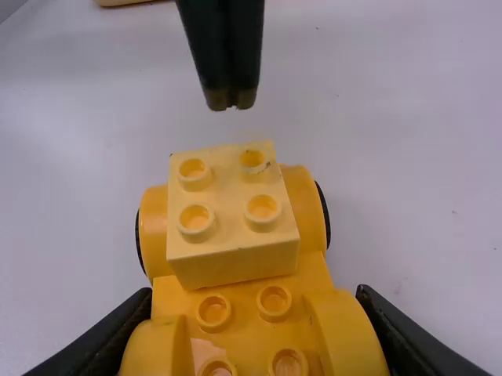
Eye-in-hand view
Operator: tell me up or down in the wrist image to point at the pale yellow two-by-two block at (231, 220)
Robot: up
